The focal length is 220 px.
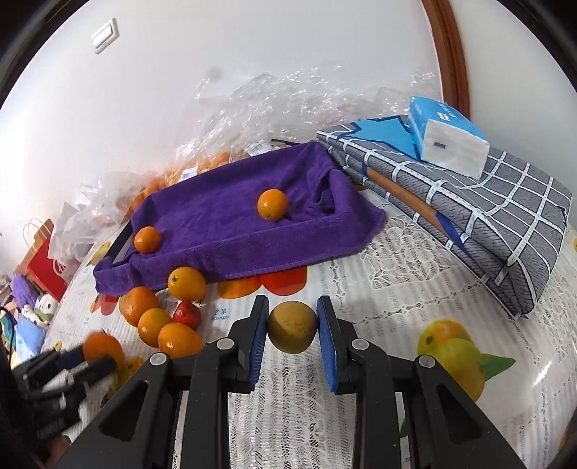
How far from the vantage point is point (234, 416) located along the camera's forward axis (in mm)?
105

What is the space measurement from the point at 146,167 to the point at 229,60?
348 millimetres

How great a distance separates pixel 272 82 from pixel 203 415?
515mm

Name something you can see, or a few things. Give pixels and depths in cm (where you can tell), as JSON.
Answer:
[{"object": "fruit-print tablecloth", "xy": [397, 289], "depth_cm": 14.6}, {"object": "yellow-green fruit", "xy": [291, 327], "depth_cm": 10.4}, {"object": "blue tissue pack", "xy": [447, 137], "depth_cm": 18.1}, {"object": "red bag", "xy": [47, 267]}, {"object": "purple towel-covered tray", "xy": [234, 220], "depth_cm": 26.0}]

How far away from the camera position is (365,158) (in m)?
0.214

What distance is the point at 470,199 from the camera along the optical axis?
0.136 metres

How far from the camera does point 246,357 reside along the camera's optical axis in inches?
2.93

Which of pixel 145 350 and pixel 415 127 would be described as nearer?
pixel 145 350

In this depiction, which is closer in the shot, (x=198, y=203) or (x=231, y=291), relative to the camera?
(x=231, y=291)

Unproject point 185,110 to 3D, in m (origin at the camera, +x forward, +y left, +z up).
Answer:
(0.404, 0.250, 0.315)

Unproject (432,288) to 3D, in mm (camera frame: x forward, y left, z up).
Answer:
(137, -102, -31)

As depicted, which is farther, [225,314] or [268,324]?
[225,314]

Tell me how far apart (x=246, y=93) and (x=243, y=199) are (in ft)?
0.919

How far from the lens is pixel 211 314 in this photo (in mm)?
174

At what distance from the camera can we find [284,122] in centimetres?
38.6

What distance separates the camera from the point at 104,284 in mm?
210

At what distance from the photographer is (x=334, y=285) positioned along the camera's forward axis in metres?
0.165

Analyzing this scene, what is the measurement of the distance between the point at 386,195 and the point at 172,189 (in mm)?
347
